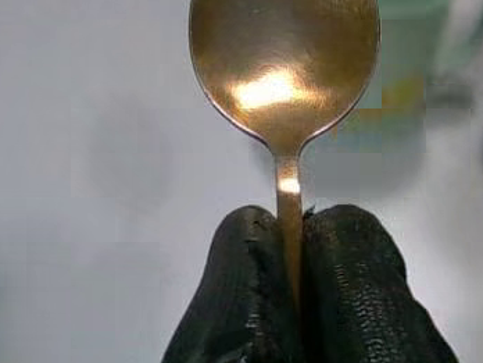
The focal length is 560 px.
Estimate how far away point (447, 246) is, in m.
0.23
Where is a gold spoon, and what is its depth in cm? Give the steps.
Pixel: (283, 9)
Edge pixels: (191, 59), (351, 111)
Size in the image = √((351 - 191)² + (111 - 59)²) = 168 px
Real size ≈ 3.6 cm
Distance = focal length · real size / size in the image = 560 · 3.6 / 168 = 12.0 cm
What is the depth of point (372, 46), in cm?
12.0
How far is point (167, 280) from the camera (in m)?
0.22
